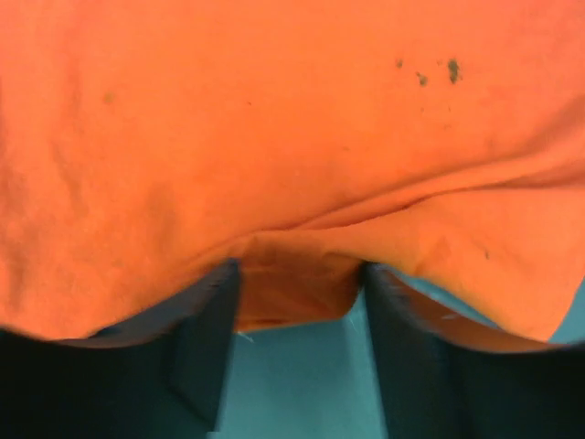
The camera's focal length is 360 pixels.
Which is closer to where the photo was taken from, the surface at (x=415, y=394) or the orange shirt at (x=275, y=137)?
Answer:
The surface at (x=415, y=394), it seems.
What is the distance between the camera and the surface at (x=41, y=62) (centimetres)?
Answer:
It's 16.7 cm away.
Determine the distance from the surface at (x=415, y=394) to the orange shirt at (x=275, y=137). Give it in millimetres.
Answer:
I'd say 127 mm.
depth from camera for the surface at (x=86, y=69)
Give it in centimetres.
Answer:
I'd estimate 16.9 cm.
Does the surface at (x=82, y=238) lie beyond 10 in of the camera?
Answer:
No
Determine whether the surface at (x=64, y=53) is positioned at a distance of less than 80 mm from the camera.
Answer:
No
